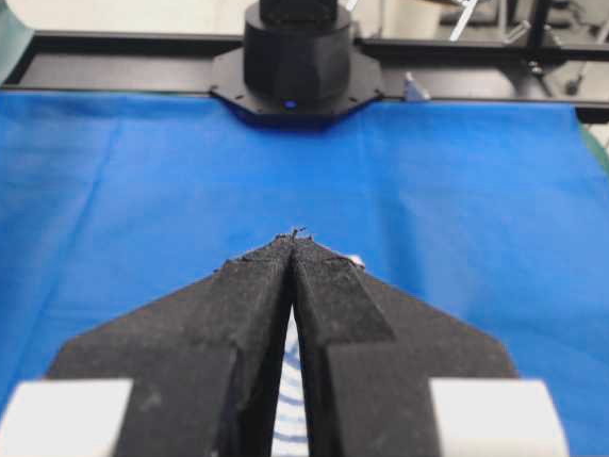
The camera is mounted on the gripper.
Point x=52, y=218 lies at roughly 61cm from the camera.
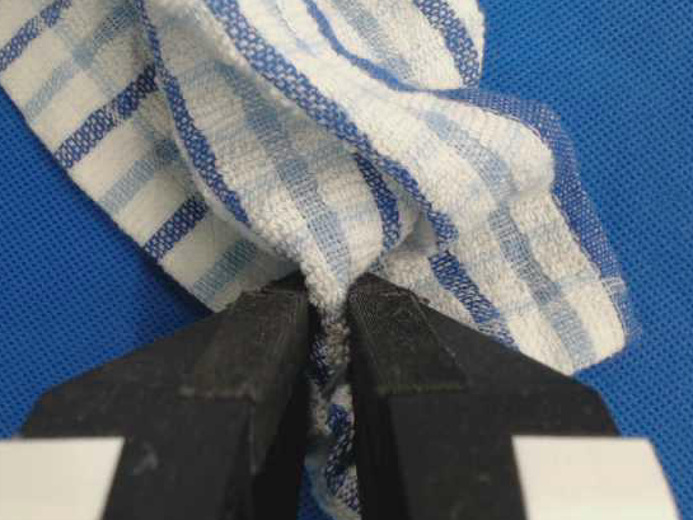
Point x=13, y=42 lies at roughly 15cm from the camera.
